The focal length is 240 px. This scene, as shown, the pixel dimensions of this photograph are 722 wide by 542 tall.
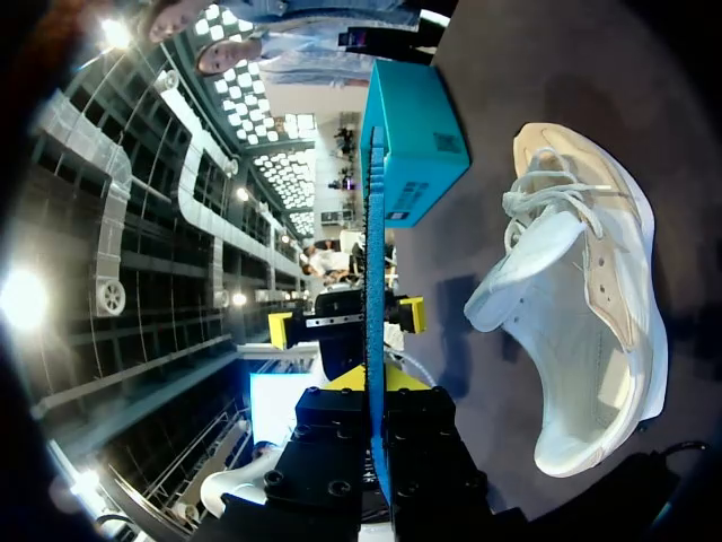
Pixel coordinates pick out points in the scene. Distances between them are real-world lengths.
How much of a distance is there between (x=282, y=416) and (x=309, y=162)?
25.007 feet

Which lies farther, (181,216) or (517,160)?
(181,216)

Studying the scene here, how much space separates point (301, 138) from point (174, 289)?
232.75 inches

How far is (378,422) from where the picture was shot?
0.084 metres

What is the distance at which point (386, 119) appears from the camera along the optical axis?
0.327 meters

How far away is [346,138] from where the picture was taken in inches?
256.61

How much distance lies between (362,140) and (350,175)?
694.0 centimetres

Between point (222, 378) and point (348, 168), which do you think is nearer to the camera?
point (222, 378)

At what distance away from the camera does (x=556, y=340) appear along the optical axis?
134 mm

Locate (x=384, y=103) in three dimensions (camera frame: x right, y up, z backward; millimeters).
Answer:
(12, 303, -332)

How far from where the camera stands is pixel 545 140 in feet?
0.442

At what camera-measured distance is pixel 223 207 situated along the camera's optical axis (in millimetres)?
5942

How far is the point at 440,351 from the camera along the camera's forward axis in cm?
54.0

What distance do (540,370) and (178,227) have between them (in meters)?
6.449

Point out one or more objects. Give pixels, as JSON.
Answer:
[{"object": "shoe", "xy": [587, 305]}, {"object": "insole", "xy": [375, 282]}]

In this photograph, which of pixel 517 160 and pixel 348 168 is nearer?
pixel 517 160

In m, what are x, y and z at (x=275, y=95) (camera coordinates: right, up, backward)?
(-2.483, 4.468, -4.154)

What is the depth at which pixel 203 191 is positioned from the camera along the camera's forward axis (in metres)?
4.915
